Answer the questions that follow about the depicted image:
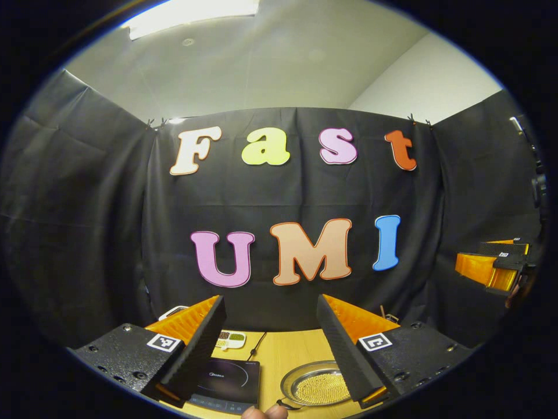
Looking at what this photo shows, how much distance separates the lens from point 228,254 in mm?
758

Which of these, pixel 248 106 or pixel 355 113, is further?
pixel 248 106

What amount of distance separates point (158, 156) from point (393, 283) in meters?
1.454

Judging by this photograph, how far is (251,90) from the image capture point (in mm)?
1737

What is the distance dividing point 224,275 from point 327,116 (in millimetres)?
1001

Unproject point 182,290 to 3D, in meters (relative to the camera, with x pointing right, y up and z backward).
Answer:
(-0.480, -0.457, -0.754)

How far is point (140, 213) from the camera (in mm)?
798

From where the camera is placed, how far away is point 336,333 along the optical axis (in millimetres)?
86

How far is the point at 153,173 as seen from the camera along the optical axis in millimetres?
850

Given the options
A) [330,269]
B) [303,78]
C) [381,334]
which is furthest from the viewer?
[303,78]

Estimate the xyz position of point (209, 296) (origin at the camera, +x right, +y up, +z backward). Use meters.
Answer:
(-0.326, -0.469, -0.747)

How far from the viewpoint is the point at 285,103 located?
1963 mm

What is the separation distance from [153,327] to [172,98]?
2.635m

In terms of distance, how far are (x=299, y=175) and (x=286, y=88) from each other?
5.554 feet

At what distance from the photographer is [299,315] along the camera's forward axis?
0.725 m

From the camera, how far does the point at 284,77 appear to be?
1522 mm

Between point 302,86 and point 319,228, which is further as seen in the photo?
point 302,86
